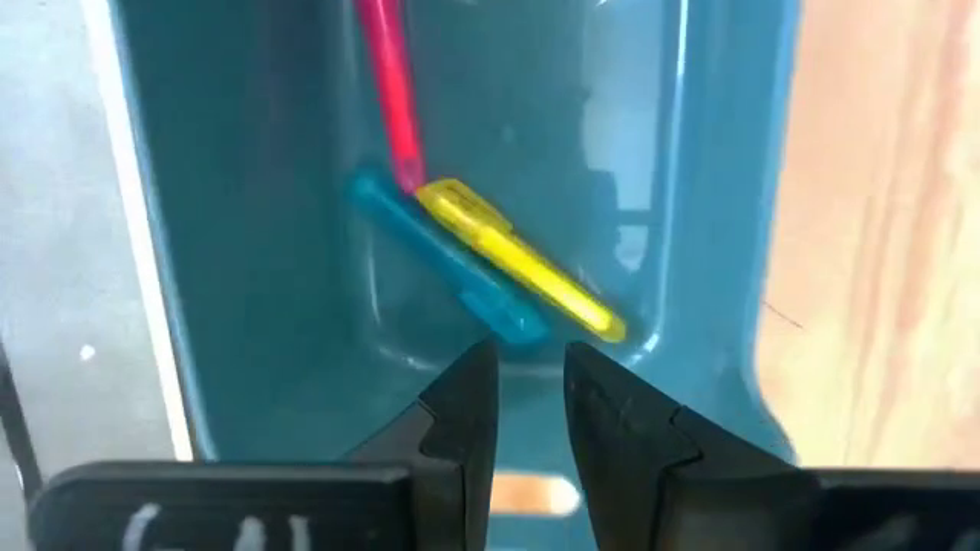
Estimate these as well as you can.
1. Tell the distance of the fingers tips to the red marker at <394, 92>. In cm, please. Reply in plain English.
The separation between the fingertips and the red marker at <394, 92> measures 10.4 cm.
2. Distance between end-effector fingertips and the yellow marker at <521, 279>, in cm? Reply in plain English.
The Euclidean distance from the gripper fingertips to the yellow marker at <521, 279> is 6.6 cm.
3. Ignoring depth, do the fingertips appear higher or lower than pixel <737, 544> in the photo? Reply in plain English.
In the photo, the fingertips appear higher than pixel <737, 544>.
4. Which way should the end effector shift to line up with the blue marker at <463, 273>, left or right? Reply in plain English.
Relative to the gripper, the blue marker at <463, 273> is on the left.
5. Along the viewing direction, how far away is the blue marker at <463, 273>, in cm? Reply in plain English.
The camera depth at the blue marker at <463, 273> is 17.5 cm.
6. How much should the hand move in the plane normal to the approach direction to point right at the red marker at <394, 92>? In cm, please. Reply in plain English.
To line the gripper up with the red marker at <394, 92> in its own frame, it should move 4.3 cm left and 5.8 cm up.
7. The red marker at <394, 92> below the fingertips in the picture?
No.
